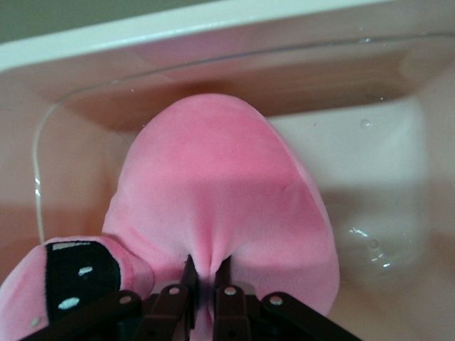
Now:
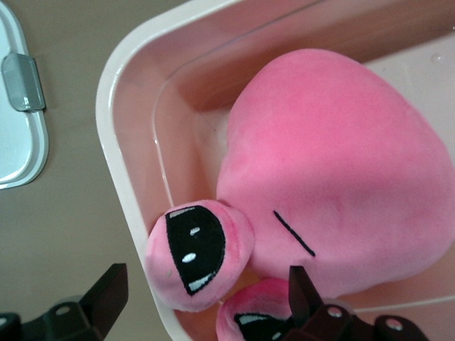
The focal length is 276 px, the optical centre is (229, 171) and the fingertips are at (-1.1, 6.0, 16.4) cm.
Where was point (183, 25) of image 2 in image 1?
[53, 59]
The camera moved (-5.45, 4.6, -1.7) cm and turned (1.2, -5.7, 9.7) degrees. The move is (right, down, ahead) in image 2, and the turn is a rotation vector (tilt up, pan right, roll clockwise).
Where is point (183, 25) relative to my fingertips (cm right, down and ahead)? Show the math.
In image 1: (53, 59)
Lens distortion: small
With the camera's turn undone = (53, 59) rotated by (-1.2, 5.7, -9.7) degrees = (76, 99)
Parallax in x = 76 - 183 = -107 px
Pixels from centre = 76 - 229 = -153 px
Depth = (focal length * move right - pixels from centre * move ahead) / parallax = (276 * (-5.45) - (-153) * (-1.7)) / (-107) = (-1504.2 - 260.1) / (-107) = -1764.3 / (-107) = 16.5 cm
Right of the camera = (x - centre x) * depth / focal length = (183 - 229) * 16.5 / 276 = -2.8 cm
Down from the camera = (y - centre y) * depth / focal length = (25 - 171) * 16.5 / 276 = -8.7 cm
Offset = (right, down, depth) - fingertips = (-2.8, -8.7, 16.5) - (-1.1, 6.0, 16.4) = (-1.7, -14.7, 0.1) cm
Is that point where the fingertips would close? no
